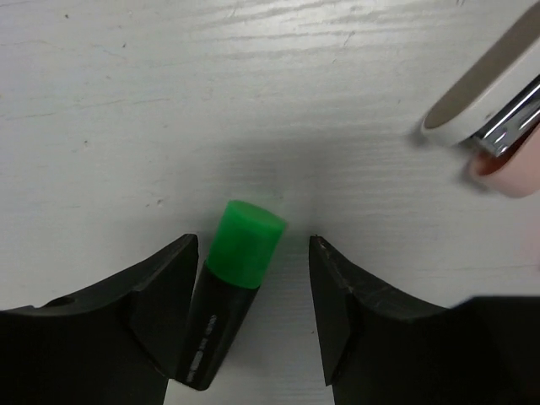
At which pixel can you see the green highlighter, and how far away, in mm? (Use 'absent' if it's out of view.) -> <234, 283>, 143 mm
